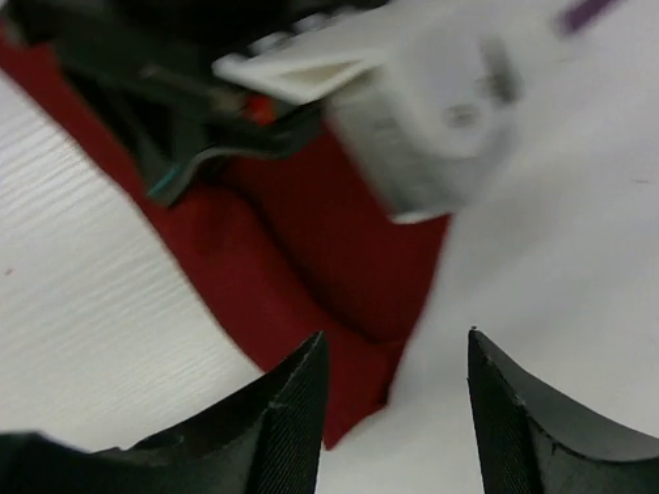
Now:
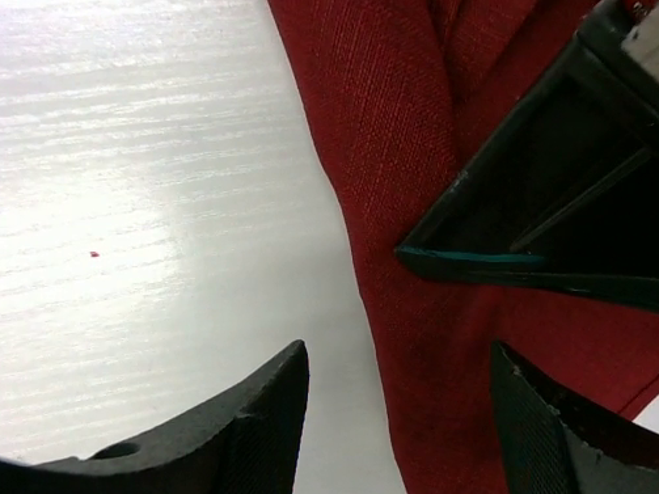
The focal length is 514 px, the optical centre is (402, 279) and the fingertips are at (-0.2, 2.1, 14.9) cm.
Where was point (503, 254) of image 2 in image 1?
[169, 171]
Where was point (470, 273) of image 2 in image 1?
[174, 190]
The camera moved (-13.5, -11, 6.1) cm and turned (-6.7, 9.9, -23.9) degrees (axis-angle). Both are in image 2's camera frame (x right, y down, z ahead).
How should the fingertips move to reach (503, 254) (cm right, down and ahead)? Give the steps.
Same point in image 1: (169, 171)
Lens distortion: small
Corrected for the turn = (169, 171) rotated by (6.7, -9.9, 23.9) degrees = (130, -24)
Shift in x = 130 - 503 = -373 px
Pixels from centre = 130 - 402 = -272 px
Depth = (focal length * move right - pixels from centre * move ahead) / shift = (514 * (-13.5) - (-272) * 6.1) / (-373) = (-6939 - (-1659.2)) / (-373) = -5279.8 / (-373) = 14.2 cm
Right of the camera = (x - centre x) * depth / focal length = (503 - 402) * 14.2 / 514 = 2.8 cm
Down from the camera = (y - centre y) * depth / focal length = (254 - 279) * 14.2 / 514 = -0.7 cm
Offset = (right, down, depth) - fingertips = (2.8, -0.7, 14.2) - (-0.2, 2.1, 14.9) = (3.0, -2.8, -0.7) cm
Is that point where the fingertips would close? no
